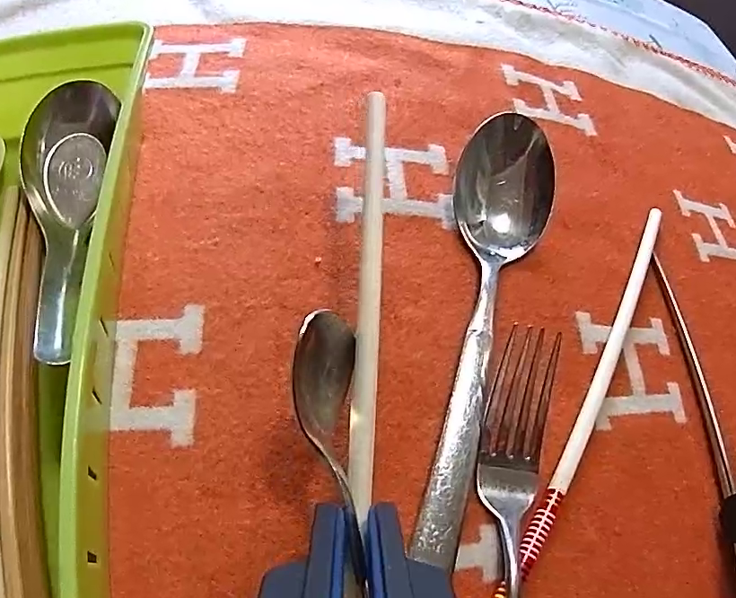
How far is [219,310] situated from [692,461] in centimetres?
17.6

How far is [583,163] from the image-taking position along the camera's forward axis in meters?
0.242

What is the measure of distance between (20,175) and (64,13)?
0.478 ft

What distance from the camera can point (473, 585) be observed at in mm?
137

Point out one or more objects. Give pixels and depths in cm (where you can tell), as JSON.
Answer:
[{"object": "green tray", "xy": [103, 276]}, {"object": "small steel spoon", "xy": [324, 370], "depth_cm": 14.3}, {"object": "pale wooden chopstick", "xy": [368, 276]}]

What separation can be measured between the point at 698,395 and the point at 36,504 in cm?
23.2

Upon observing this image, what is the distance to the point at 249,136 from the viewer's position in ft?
0.676

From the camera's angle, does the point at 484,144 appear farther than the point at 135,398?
Yes

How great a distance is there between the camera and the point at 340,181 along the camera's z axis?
20.2 centimetres

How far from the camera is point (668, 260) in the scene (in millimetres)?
223

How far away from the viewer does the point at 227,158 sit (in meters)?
0.199

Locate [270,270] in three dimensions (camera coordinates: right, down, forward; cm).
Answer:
(-3.1, -0.9, 17.6)

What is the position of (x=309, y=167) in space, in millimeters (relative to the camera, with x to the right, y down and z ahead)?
(-22, -50, 203)

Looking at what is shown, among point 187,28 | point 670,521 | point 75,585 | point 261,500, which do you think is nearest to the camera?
point 75,585

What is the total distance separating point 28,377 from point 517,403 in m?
0.149

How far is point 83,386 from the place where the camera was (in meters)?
0.102

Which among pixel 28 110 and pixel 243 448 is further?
pixel 28 110

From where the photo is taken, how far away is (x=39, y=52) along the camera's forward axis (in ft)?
0.531
